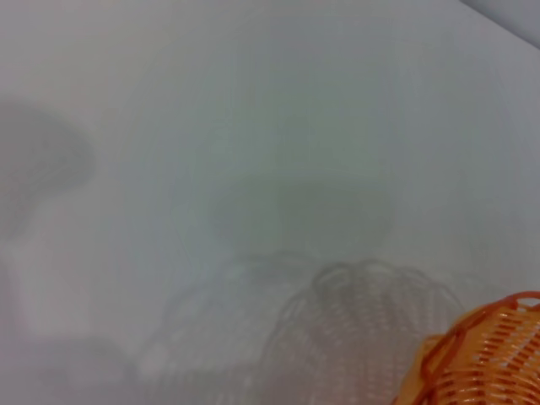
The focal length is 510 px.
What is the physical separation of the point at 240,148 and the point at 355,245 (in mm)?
86

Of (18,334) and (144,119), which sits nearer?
(18,334)

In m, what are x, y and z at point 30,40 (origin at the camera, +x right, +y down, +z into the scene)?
(-0.090, -0.064, 0.201)

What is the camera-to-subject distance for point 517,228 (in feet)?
1.276

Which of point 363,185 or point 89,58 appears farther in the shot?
point 363,185

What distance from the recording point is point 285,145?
268mm

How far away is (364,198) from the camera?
0.967ft

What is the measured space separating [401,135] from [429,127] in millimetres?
33

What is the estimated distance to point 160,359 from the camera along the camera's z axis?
202mm

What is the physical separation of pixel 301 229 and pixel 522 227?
221mm

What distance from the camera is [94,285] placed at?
0.633ft

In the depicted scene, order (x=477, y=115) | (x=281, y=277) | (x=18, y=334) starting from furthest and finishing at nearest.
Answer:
(x=477, y=115)
(x=281, y=277)
(x=18, y=334)

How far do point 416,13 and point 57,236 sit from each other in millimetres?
299

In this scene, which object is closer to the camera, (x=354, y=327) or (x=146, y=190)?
(x=146, y=190)

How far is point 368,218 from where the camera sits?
0.961 ft

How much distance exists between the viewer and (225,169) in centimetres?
24.2

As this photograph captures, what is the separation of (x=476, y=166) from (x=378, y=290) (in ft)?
0.485

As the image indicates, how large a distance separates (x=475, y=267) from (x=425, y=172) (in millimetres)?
73

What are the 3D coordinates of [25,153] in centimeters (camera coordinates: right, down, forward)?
(-8.7, -1.9, 19.0)

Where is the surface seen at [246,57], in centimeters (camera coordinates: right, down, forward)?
(-0.9, -7.6, 26.5)

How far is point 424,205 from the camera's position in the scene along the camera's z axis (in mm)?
327

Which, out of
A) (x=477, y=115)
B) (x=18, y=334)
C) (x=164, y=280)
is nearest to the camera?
(x=18, y=334)

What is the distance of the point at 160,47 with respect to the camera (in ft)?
0.773
